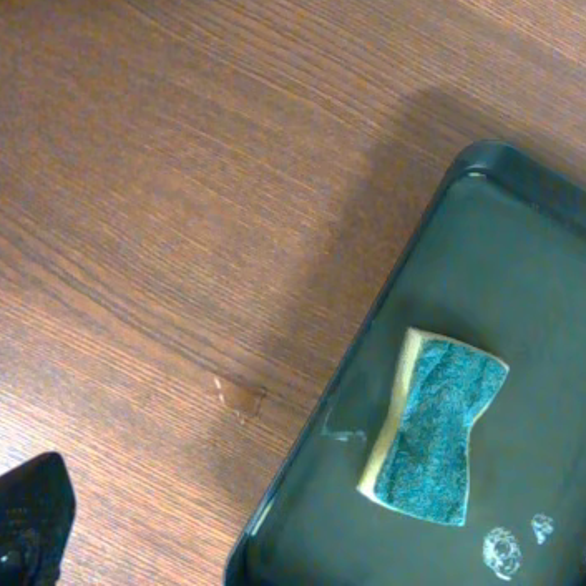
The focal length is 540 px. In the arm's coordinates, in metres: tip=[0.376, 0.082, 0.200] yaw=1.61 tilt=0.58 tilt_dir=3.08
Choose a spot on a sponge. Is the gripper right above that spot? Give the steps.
Sponge: at (449, 376)
Spot straight below the gripper: (317, 393)
Offset right in the picture ≈ 0.067 m
Offset up in the picture ≈ 0.010 m
Picture right, in the arm's axes = (cos(yaw), sin(yaw)) = (cos(1.61), sin(1.61)) = (-0.039, 0.999)
Picture up, in the arm's axes = (-sin(yaw), cos(yaw)) = (-0.999, -0.039)
Move = offset right × picture right + offset up × picture up = 0.067 × (-0.039, 0.999) + 0.010 × (-0.999, -0.039) = (-0.013, 0.067) m
New position = tip + move = (0.376, 0.082) + (-0.013, 0.067) = (0.363, 0.149) m
Length of the move = √((-0.013)² + 0.067²) = 0.068 m
Lined up (within 0.02 m)? 0.068 ≥ 0.02, so no
